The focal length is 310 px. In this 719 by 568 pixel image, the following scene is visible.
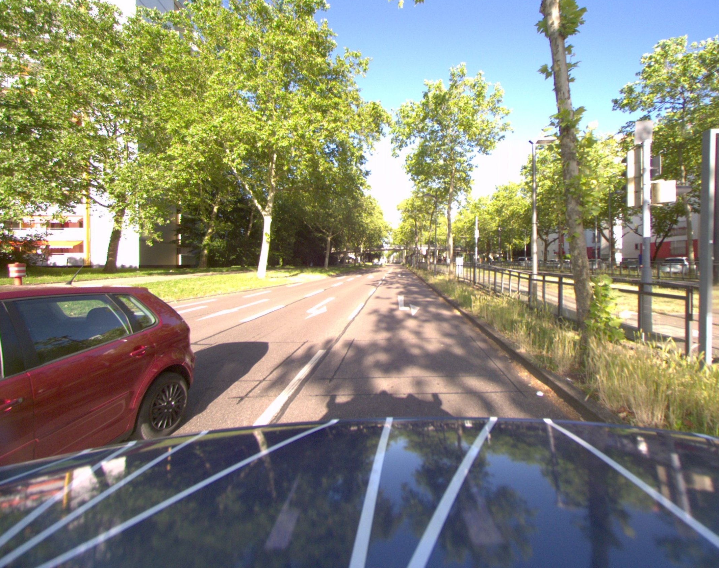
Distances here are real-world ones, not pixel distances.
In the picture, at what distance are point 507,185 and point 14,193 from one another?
42.7 meters

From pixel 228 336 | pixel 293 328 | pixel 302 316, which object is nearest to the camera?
pixel 228 336

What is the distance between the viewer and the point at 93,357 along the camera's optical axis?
2.74 meters

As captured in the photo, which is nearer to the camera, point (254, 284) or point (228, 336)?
point (228, 336)

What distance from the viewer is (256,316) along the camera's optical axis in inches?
415

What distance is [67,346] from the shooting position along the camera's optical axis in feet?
9.03

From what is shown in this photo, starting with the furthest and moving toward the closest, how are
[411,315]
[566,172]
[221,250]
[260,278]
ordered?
[221,250] > [260,278] > [411,315] > [566,172]

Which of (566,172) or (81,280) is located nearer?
(566,172)

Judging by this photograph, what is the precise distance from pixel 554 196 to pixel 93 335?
3349 centimetres

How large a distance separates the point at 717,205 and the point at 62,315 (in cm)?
598

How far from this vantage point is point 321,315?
1013 centimetres

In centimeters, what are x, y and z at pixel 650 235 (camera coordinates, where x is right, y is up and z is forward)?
(513, 85, 489)

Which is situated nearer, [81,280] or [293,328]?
[293,328]

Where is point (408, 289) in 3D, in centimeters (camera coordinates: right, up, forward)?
(278, -30, 1698)

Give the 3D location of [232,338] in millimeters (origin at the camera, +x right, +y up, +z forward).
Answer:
(-2951, -1251, 7697)

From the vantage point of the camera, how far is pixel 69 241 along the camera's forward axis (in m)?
37.1

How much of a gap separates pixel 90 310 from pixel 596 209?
5.57 meters

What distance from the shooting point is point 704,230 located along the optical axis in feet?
9.44

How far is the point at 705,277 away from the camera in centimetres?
291

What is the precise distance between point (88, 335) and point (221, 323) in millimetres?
7110

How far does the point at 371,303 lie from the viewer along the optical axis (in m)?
12.3

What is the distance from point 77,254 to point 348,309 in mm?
40116

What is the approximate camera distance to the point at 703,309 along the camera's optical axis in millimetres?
2975
